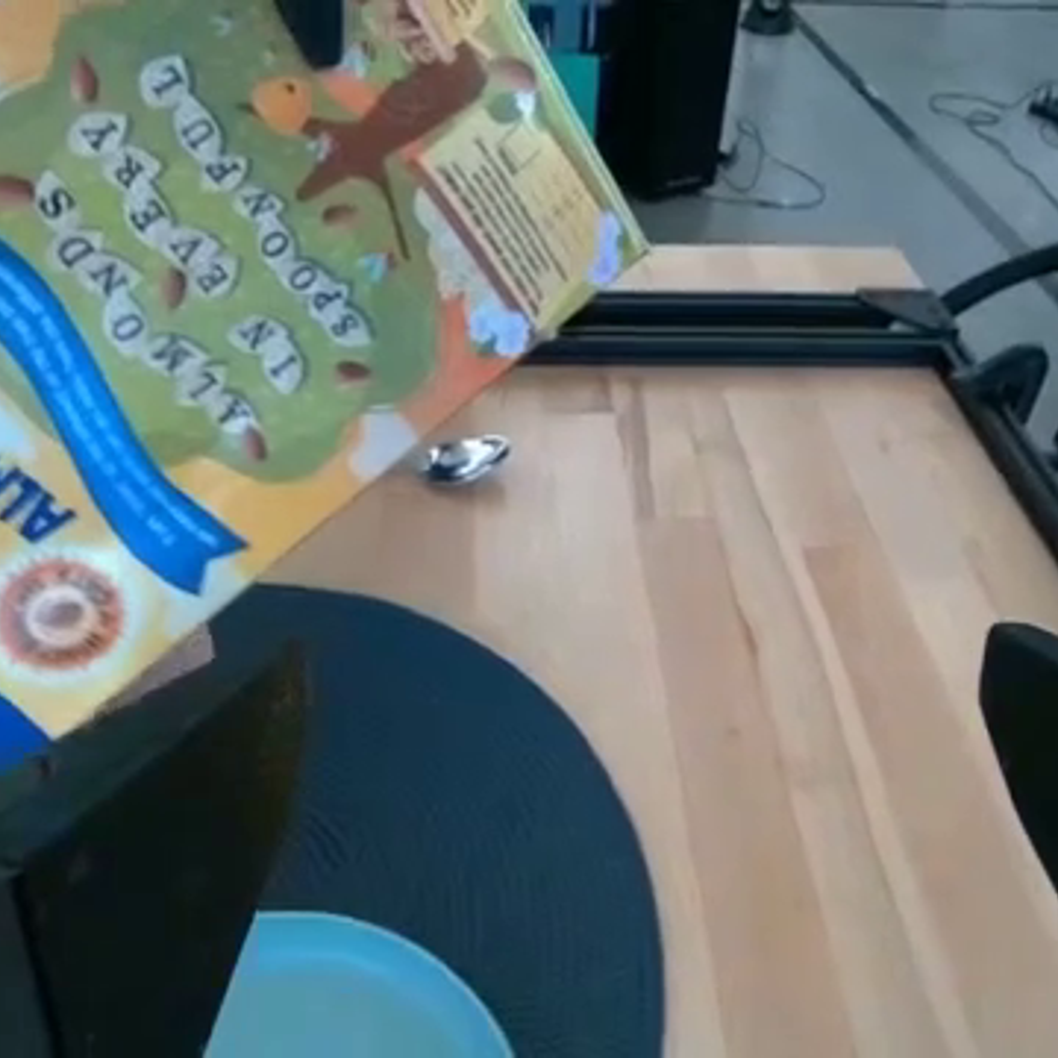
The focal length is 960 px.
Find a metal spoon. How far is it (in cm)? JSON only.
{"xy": [459, 459], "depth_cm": 58.2}
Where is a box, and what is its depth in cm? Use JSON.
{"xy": [86, 295], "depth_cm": 30.1}
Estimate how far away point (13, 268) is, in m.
0.291
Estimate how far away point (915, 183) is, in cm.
316.3
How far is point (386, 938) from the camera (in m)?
0.351
